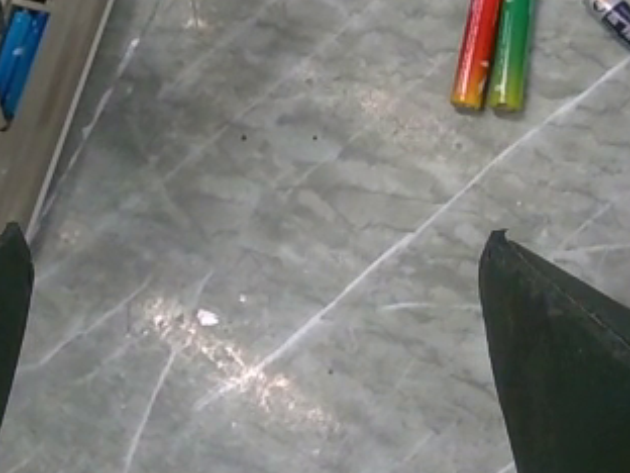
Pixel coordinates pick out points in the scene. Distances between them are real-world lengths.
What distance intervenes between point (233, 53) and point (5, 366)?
0.189 m

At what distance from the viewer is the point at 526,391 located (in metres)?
0.126

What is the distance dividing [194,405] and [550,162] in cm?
15.0

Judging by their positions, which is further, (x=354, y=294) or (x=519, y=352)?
(x=354, y=294)

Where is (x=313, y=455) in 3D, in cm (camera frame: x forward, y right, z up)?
(27.8, -0.1, -7.4)

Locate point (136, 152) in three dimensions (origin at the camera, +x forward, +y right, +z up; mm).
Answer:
(309, -70, 33)

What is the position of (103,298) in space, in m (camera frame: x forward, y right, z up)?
(0.307, -0.082, -0.024)

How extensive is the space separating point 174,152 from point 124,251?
4.3 cm

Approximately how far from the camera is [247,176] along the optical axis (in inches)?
11.59

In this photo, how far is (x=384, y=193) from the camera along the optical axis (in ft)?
0.914

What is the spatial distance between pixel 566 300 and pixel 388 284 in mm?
164

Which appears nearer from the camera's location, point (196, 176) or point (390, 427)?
point (390, 427)

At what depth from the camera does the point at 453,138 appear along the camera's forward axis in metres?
0.273

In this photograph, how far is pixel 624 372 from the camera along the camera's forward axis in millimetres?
90

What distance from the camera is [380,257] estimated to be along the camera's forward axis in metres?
0.277

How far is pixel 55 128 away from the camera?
30.6 cm

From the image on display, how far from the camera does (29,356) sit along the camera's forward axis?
0.314 metres

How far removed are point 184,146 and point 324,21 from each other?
0.071 metres

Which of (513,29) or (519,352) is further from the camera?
(513,29)

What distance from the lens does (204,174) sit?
0.982 ft

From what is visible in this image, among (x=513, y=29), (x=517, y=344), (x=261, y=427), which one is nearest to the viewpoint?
(x=517, y=344)

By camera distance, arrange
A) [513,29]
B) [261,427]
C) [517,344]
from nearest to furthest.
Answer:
[517,344] → [513,29] → [261,427]

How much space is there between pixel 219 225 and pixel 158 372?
2.31 inches
